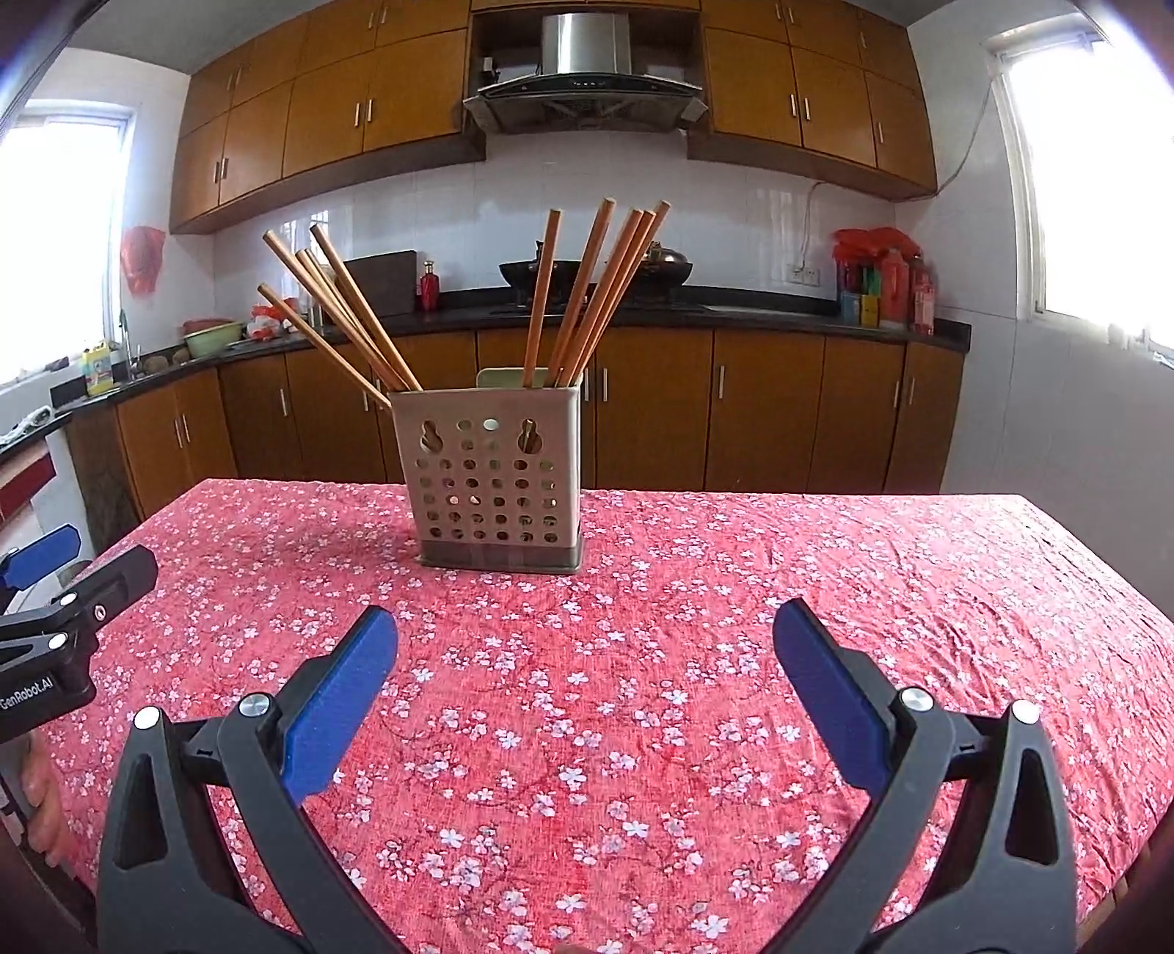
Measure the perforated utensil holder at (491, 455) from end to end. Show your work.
Physical size ≈ 15.5 cm
Edge pixels: (484, 371), (488, 570)
Size in pixels = sqrt((488 - 484)^2 + (570 - 371)^2) = 199 px
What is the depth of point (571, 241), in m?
1.75
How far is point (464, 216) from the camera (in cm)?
169.8
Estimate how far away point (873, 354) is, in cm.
136.2
